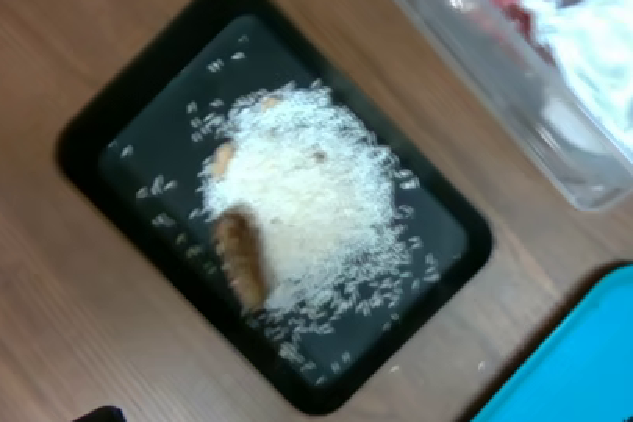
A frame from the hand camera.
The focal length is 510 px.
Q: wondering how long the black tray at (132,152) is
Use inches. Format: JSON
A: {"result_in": 11.3}
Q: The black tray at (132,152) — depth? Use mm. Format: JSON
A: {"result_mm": 378}
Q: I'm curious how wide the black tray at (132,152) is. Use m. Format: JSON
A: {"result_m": 0.201}
